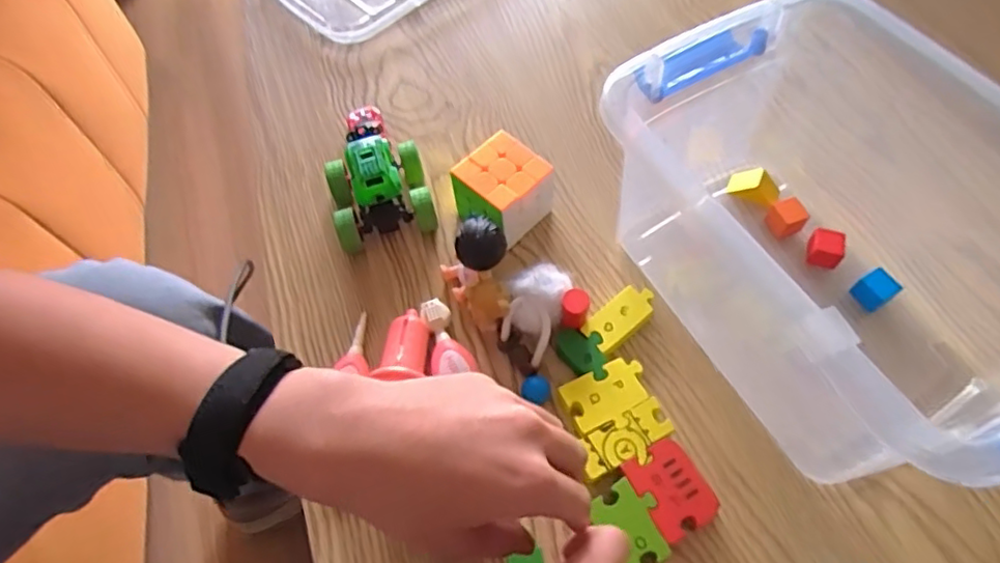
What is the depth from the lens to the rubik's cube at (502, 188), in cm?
48.2
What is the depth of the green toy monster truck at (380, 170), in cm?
48.9
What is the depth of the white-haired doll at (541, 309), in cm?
42.6
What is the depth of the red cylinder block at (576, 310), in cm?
42.7
